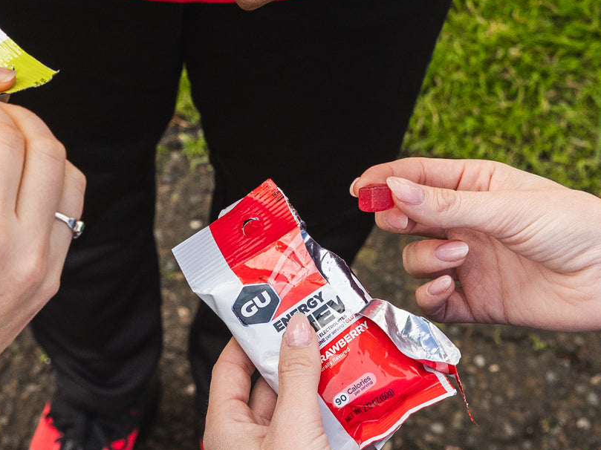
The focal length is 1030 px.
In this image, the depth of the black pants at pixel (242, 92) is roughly 56.8 cm.
